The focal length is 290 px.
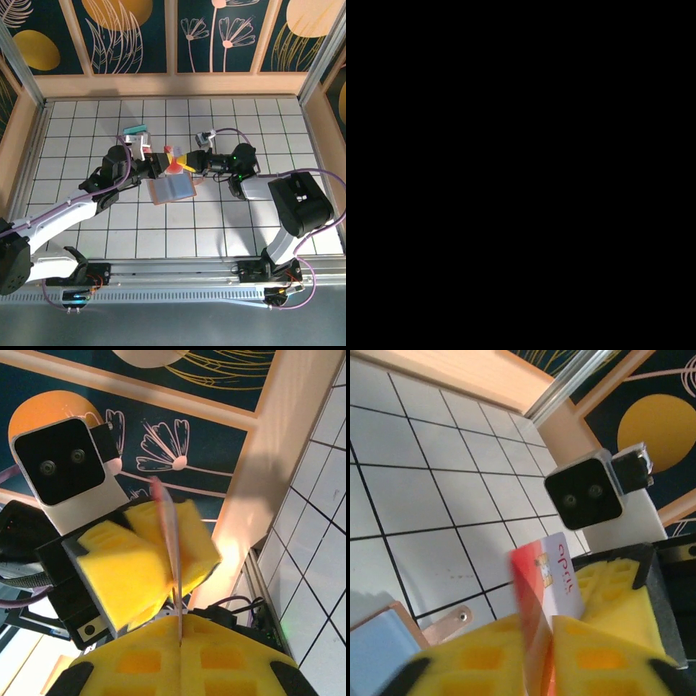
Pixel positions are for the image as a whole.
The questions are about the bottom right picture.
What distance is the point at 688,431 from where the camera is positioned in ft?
1.99

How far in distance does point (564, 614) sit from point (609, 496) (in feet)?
0.31

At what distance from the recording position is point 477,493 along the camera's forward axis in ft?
1.56

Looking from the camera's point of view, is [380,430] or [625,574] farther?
[380,430]

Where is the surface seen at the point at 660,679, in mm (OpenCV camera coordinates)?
(27, 31, 55)

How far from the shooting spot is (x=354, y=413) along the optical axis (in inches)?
15.33

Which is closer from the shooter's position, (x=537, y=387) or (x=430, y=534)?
(x=430, y=534)

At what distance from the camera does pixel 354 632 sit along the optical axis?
0.25 metres

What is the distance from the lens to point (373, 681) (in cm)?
24.2

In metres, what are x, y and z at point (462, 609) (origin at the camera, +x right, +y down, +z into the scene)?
(-0.065, 0.094, 0.312)

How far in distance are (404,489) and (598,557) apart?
0.29 m

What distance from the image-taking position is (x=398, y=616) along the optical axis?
0.935ft

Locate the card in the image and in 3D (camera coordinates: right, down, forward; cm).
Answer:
[545,581], at (0.8, 2.0, 9.6)

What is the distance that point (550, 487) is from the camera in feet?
0.62

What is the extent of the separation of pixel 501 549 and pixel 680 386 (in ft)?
1.76

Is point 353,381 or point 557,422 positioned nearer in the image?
point 353,381

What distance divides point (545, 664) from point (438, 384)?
0.62m

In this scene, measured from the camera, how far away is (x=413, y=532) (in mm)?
355
